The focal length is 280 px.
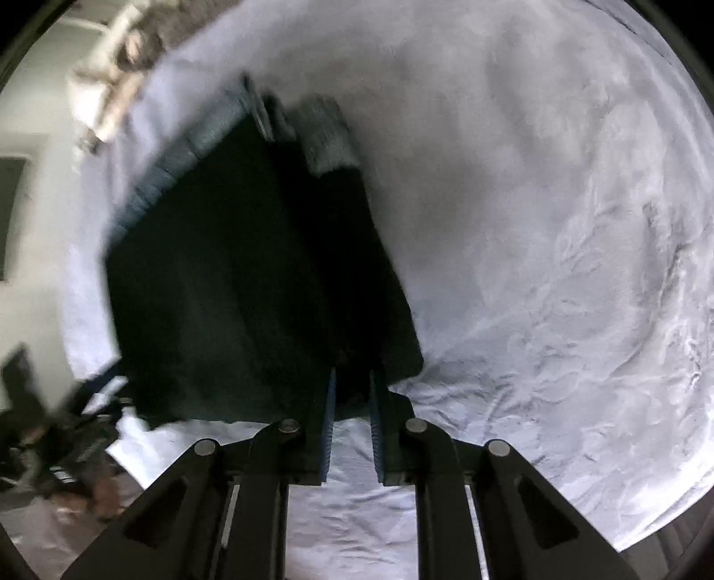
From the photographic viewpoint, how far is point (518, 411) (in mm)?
111

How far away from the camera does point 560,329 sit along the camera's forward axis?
102 mm

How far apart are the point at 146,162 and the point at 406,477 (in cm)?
37.5

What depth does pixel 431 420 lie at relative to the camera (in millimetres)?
127

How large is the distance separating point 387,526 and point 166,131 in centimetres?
41.0

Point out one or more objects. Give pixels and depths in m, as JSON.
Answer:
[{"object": "pants", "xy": [250, 285], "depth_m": 0.159}]

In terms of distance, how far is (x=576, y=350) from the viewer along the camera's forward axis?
9.8cm

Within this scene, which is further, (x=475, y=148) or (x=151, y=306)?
(x=151, y=306)

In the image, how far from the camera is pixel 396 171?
0.128 metres

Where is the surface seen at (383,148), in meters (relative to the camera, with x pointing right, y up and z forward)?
(0.018, 0.083, 0.130)

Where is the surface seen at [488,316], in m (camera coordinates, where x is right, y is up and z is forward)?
(0.065, -0.006, 0.117)

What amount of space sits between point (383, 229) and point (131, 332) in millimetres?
259

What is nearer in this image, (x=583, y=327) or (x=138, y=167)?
(x=583, y=327)

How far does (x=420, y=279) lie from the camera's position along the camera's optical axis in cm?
12.8

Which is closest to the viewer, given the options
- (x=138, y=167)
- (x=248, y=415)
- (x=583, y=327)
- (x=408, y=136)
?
(x=583, y=327)

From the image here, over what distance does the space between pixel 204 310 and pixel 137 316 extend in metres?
0.110

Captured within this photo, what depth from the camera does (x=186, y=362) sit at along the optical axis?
0.628 ft

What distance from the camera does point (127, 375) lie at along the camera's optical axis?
0.198 meters
